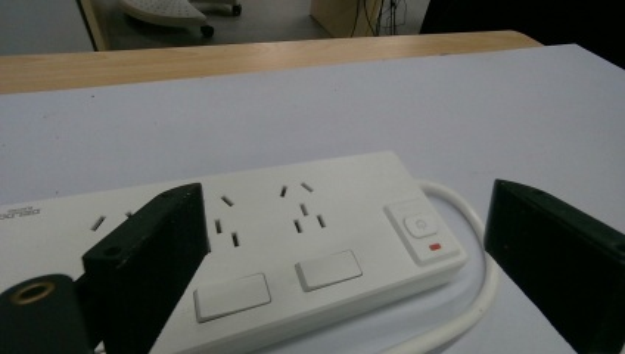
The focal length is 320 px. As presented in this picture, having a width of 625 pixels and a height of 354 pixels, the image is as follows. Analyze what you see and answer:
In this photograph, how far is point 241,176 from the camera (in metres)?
0.177

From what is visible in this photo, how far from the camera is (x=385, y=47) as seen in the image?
0.434 metres

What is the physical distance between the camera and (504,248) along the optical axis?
0.088m

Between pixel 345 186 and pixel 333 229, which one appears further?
pixel 345 186

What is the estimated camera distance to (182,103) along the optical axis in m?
0.250

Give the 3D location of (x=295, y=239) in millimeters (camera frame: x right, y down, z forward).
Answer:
(-8, 31, 155)

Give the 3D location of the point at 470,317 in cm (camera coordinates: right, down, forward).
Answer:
(7.7, 6.9, 15.4)

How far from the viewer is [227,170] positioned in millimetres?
211

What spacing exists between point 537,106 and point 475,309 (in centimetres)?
29.9

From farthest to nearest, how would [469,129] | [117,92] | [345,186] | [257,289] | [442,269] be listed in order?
[469,129]
[117,92]
[345,186]
[442,269]
[257,289]

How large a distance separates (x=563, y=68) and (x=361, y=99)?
0.364 meters

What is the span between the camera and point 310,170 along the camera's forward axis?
0.620 feet

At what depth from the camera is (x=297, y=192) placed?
176 mm

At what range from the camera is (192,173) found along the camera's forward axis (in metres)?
0.204

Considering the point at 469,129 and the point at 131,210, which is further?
the point at 469,129

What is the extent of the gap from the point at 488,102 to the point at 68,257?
377 millimetres

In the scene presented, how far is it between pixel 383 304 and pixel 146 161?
167 mm

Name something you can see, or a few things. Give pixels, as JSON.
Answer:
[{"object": "round white cable", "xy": [481, 306]}]
